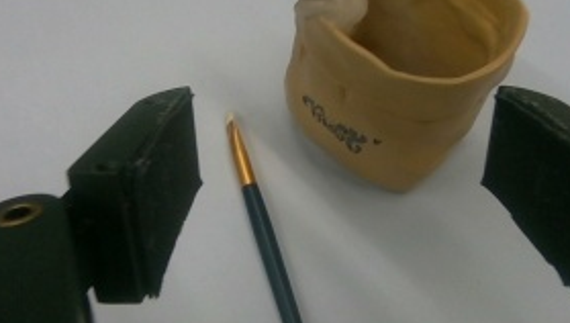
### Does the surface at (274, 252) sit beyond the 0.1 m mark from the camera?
Yes

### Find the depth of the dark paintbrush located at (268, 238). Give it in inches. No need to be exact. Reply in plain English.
The dark paintbrush located at (268, 238) sits 7 in from the camera.

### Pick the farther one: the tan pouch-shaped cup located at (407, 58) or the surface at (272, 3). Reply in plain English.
Comparing the surface at (272, 3) and the tan pouch-shaped cup located at (407, 58), the more distant object is the surface at (272, 3).

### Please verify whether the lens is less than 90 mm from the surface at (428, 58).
No

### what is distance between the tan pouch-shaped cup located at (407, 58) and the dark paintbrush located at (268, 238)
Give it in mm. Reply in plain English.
The distance separating the tan pouch-shaped cup located at (407, 58) and the dark paintbrush located at (268, 238) is roughly 102 mm.

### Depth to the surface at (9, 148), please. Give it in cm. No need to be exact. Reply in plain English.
The distance between the lens and the surface at (9, 148) is 22 cm.

